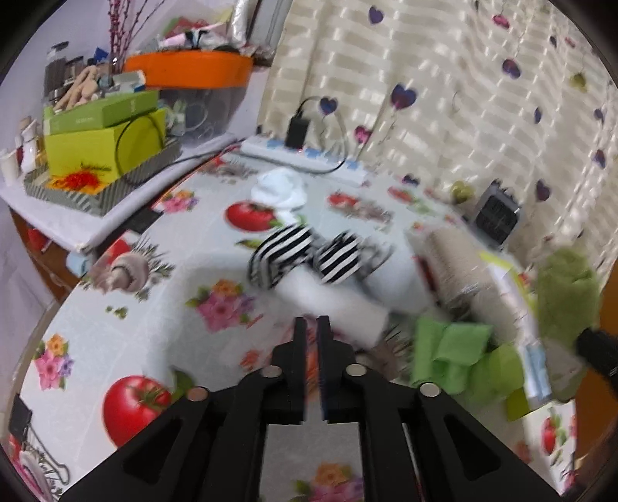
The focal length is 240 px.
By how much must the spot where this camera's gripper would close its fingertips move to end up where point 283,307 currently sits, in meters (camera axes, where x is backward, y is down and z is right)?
(-0.076, 0.005, -0.022)

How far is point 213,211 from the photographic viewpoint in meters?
0.276

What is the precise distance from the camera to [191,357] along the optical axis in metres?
0.152

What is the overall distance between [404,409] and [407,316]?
187mm

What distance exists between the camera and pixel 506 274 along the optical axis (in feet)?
1.153

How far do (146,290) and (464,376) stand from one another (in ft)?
0.976

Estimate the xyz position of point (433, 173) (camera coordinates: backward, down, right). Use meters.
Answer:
(-0.523, -0.229, 0.321)

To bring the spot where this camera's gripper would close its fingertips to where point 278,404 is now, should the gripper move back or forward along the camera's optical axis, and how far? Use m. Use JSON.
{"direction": "back", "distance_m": 0.064}

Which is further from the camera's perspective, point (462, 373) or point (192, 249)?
point (192, 249)

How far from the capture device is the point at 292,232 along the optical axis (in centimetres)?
22.8

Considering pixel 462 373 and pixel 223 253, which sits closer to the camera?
pixel 462 373

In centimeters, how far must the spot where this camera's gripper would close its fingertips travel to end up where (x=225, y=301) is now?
9.6

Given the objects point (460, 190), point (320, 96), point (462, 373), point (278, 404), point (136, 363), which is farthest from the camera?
point (460, 190)

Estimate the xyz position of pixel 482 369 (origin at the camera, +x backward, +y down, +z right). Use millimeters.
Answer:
(-157, 97, 158)

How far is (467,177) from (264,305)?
0.610m

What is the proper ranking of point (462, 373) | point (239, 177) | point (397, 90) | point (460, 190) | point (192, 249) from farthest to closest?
point (460, 190) → point (397, 90) → point (239, 177) → point (192, 249) → point (462, 373)

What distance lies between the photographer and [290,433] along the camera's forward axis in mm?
131

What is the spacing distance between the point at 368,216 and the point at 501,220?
353 mm

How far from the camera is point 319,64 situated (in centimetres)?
38.1

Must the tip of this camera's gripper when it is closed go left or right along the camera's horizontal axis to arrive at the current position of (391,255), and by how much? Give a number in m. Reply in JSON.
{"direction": "right", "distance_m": 0.083}

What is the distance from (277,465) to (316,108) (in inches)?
23.18

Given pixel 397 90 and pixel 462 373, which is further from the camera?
pixel 397 90

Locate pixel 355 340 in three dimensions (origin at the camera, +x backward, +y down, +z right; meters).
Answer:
(-0.180, 0.062, 0.037)

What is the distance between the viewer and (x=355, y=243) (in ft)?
0.753

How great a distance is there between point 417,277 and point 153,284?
260mm

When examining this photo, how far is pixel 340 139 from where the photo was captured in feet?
1.695

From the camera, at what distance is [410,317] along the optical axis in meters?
0.233
